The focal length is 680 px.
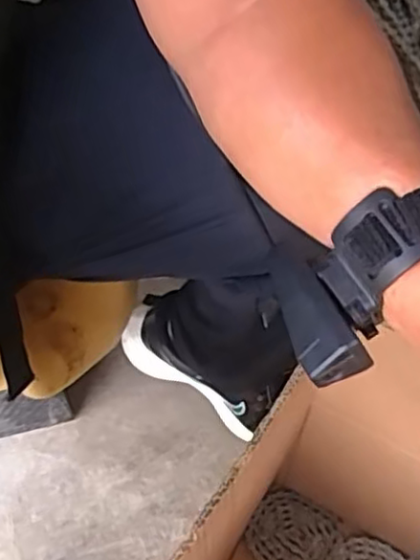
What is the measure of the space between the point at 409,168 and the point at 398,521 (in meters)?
0.532

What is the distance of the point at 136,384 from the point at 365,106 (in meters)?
0.604

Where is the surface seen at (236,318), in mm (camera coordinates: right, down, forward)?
(22, 32, 563)

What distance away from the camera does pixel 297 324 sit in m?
0.320

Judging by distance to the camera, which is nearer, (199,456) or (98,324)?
(98,324)

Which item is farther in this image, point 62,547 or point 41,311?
point 62,547

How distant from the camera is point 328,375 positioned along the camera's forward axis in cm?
31.7

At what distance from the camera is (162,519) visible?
756mm

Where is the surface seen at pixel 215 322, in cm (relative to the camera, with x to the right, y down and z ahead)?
(0.5, 3.9, 61.6)

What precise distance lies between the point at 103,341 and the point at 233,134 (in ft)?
1.177

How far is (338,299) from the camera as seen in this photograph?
0.317m

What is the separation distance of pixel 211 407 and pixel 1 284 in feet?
1.368

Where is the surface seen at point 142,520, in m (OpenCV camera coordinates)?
(-0.077, 0.274, 0.755)

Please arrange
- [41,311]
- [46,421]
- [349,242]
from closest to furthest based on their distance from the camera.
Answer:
[349,242], [41,311], [46,421]

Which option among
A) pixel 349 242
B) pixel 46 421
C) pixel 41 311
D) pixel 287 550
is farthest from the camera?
pixel 46 421

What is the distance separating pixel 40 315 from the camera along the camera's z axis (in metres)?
0.600

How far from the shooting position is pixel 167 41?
355 mm

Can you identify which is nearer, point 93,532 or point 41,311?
point 41,311

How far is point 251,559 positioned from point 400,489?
17.5 centimetres

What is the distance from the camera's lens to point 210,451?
0.803 metres

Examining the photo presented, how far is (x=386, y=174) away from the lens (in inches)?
11.58

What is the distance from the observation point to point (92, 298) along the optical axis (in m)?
0.624

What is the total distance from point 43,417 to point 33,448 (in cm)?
4.9
